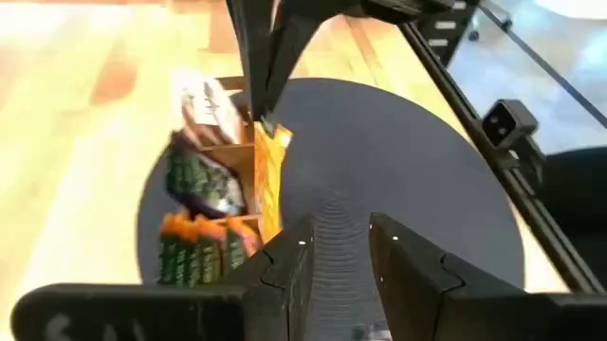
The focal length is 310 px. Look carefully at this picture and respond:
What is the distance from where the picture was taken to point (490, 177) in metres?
0.351

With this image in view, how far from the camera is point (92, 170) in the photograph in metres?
0.314

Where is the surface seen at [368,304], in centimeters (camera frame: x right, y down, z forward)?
(5.2, 10.9, 25.5)

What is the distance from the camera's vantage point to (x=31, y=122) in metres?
0.343

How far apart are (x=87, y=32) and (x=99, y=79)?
4.73 inches

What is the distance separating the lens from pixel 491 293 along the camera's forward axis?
0.184 ft

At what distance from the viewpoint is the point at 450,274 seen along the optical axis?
64 mm

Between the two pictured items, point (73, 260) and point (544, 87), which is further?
point (544, 87)

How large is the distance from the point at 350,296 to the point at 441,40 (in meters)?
0.688

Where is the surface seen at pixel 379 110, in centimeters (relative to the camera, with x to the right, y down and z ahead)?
(9.7, -8.4, 40.6)

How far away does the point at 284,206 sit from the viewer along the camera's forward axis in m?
0.306

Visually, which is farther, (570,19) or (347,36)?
(570,19)

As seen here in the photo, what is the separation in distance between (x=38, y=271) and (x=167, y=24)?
400 mm

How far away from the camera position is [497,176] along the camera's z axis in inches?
14.16

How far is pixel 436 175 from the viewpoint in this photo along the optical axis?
34.7 cm

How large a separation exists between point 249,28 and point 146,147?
0.243 metres

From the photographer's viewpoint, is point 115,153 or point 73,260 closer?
point 73,260
